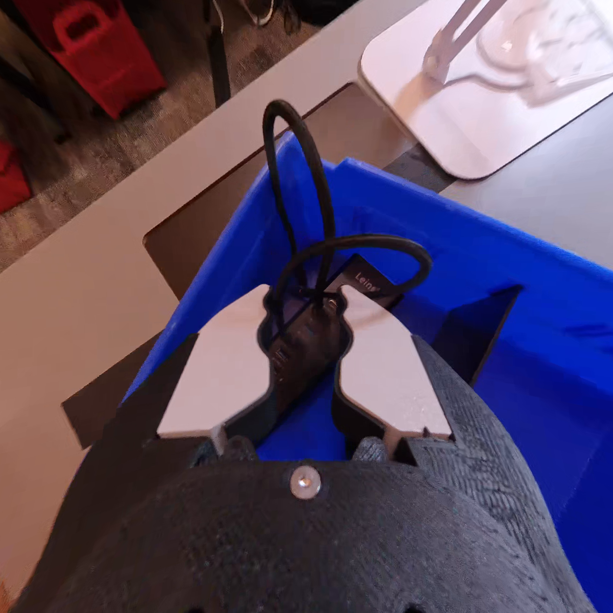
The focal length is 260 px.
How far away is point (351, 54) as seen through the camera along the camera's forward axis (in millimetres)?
246

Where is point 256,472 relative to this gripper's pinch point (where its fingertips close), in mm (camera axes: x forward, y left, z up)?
(-93, 10, -42)

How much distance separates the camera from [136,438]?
6.1cm

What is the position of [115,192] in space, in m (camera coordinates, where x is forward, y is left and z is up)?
(0.257, 0.191, 0.114)

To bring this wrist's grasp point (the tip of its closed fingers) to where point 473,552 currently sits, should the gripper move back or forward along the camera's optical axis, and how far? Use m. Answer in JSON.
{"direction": "back", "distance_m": 0.103}

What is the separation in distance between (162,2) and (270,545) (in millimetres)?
1968

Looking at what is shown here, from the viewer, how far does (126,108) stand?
115.0 centimetres

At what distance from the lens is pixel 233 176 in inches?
9.63

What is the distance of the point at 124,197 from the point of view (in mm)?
255

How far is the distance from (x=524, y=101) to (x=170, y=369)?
329mm

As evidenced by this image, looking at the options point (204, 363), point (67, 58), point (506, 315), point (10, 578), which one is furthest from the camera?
point (67, 58)

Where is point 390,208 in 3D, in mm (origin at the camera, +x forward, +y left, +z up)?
(139, -45, 53)

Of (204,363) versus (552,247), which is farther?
(552,247)

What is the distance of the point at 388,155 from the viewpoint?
0.757 ft

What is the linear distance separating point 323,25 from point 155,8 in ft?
2.618

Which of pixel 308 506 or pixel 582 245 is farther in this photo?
pixel 582 245

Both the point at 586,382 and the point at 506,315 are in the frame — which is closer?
the point at 506,315

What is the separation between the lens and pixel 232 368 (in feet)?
0.260

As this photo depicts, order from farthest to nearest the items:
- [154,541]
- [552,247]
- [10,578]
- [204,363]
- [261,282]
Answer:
[10,578] → [261,282] → [552,247] → [204,363] → [154,541]

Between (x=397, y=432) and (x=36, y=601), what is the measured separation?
6.9cm

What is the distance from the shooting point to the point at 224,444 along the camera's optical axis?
0.064 metres

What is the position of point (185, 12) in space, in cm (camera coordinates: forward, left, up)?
(117.4, 55.3, 134.0)

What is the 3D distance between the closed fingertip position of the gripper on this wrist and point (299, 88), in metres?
0.226

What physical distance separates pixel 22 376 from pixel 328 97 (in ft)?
1.288

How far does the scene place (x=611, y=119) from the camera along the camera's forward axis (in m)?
0.213

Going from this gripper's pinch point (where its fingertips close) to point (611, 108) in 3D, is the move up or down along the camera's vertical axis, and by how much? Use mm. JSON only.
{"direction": "up", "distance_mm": 156}

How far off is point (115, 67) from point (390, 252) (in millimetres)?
1430
